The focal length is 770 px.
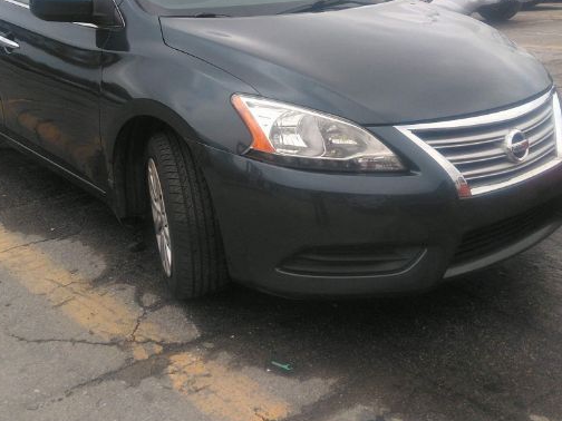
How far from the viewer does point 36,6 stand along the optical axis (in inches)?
127

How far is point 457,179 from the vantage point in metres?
2.58

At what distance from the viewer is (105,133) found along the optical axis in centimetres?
327

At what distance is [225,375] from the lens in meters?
2.76

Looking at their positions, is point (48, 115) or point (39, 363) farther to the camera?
point (48, 115)

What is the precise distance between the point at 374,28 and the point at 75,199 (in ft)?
7.12

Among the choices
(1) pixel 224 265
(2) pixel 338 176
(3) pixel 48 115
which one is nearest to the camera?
(2) pixel 338 176

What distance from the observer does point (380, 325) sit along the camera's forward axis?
120 inches

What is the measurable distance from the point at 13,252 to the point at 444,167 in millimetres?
2290

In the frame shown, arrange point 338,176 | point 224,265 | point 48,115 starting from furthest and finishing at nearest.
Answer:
point 48,115 → point 224,265 → point 338,176

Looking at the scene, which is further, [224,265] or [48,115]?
[48,115]

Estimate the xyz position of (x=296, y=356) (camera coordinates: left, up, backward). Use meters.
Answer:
(-0.05, -0.53, -2.86)

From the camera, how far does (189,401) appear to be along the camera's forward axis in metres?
2.62

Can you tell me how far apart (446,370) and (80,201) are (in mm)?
2532

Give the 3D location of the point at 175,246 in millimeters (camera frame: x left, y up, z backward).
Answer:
(408, -139, -2978)

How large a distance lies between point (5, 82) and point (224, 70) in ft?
6.19

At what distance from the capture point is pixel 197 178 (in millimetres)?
2853

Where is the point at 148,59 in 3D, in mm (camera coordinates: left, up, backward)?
(529, 605, -3030)

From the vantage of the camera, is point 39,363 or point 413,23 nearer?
point 39,363

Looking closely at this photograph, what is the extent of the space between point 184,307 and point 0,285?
3.01 feet

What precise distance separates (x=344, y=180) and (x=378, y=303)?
2.75ft

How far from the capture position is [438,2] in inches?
177

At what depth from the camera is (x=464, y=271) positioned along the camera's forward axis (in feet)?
8.95
